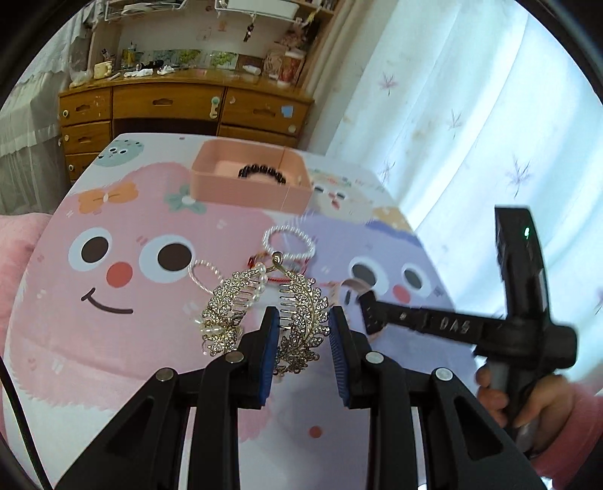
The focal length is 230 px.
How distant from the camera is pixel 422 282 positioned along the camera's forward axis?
357mm

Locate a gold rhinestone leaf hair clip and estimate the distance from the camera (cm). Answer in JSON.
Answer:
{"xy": [300, 313], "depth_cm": 12.6}

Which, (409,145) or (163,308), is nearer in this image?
(163,308)

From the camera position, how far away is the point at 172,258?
236mm

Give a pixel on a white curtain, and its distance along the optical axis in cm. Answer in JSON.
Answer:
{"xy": [452, 113], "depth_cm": 34.0}

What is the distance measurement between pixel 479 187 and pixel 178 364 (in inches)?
18.95

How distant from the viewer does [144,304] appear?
0.19 m

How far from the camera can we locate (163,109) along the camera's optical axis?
65.8cm

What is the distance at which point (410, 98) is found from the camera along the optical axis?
457mm

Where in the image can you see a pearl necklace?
(205, 271)

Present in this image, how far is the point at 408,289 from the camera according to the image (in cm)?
33.2

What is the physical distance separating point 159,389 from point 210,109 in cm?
95.1

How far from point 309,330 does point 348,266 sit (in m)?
0.21

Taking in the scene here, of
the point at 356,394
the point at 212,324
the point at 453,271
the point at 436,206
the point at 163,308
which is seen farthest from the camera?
the point at 436,206

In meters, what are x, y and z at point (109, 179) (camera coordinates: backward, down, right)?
(-0.273, -0.127, -0.318)

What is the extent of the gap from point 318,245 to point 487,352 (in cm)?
26.0

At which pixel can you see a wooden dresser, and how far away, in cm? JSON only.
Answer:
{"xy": [181, 106], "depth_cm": 67.3}

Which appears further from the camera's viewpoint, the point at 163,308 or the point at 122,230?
the point at 122,230

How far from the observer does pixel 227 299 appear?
0.14m

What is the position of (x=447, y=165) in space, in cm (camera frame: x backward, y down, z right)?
(-37.2, -18.1, 29.6)

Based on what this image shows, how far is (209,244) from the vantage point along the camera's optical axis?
26.6cm
